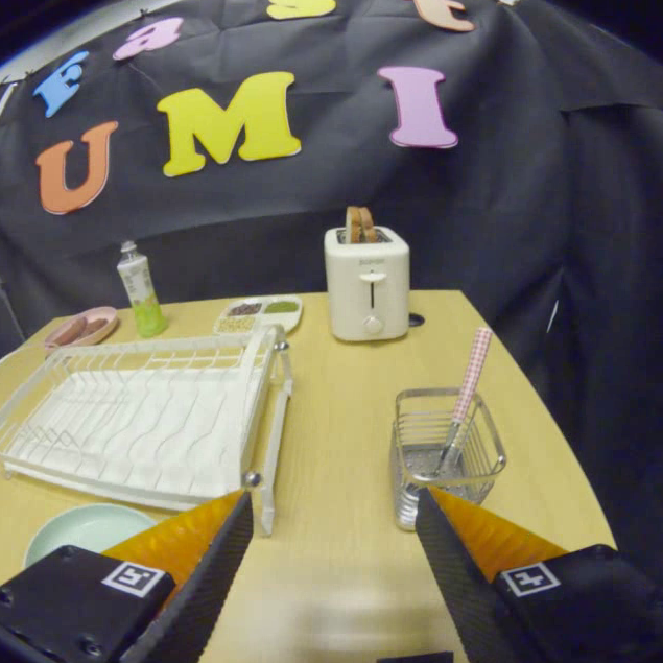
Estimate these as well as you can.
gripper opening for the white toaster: 11.6 cm.
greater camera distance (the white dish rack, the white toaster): The white toaster.
